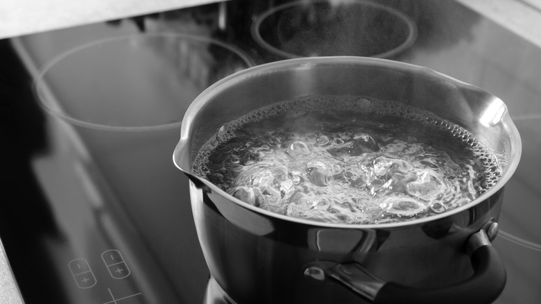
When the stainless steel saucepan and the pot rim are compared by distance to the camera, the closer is the stainless steel saucepan.
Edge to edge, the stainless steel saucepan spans 15.8 cm.
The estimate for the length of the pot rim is 18.3 cm.
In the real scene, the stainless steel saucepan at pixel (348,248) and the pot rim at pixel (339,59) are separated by 15.8 cm, point to point.
